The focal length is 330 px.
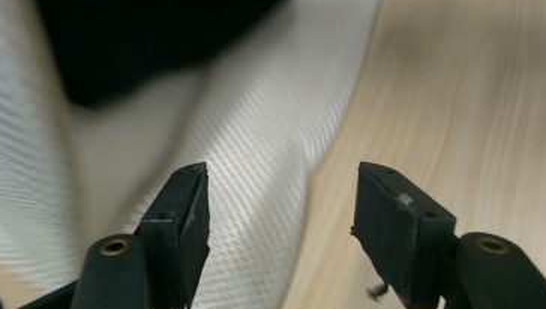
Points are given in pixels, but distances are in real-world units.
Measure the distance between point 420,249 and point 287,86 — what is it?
12.9 centimetres

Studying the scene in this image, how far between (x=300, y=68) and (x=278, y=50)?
1.9cm

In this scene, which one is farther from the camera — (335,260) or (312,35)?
(312,35)

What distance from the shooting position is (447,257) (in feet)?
0.22

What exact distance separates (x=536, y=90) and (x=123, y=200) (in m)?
0.23

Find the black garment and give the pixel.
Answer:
(135, 35)

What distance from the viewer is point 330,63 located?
0.19 m

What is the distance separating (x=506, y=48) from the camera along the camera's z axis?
196 millimetres

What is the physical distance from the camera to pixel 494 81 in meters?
0.19

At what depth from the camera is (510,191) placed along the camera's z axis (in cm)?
16.3

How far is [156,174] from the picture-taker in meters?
0.17

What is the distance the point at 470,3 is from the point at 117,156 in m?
0.23

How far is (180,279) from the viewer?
0.225ft

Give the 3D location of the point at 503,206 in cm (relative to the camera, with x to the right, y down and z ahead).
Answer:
(11.1, 2.5, 16.1)

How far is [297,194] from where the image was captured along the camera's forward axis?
15.7 centimetres

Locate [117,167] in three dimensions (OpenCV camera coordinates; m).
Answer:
(-0.083, 0.007, 0.170)

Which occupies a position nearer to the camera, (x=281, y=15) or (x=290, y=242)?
(x=290, y=242)
